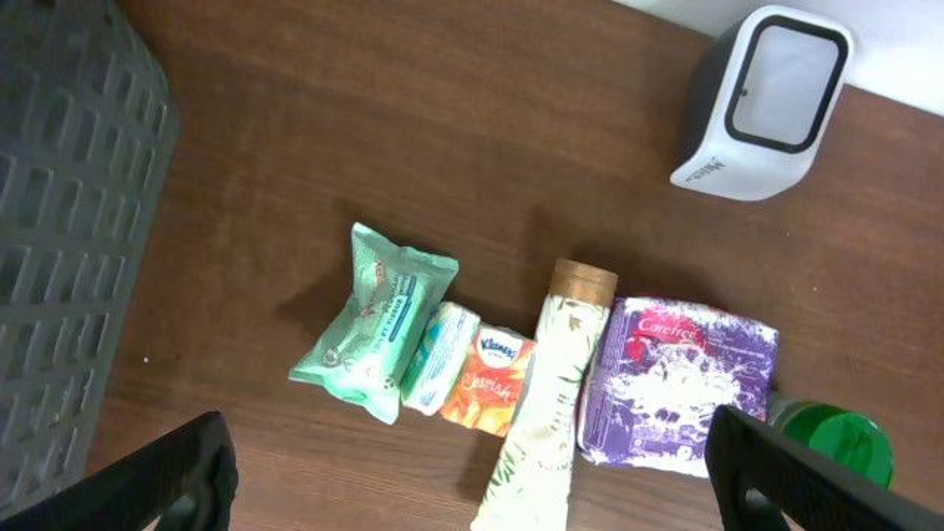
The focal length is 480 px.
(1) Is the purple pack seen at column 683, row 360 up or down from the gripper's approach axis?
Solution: down
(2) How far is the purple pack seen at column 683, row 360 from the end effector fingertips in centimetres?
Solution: 28.4cm
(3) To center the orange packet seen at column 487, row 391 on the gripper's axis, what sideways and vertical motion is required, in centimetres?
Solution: 1.0cm to the right, 16.2cm down
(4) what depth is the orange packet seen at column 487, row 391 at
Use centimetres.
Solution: 34.7cm
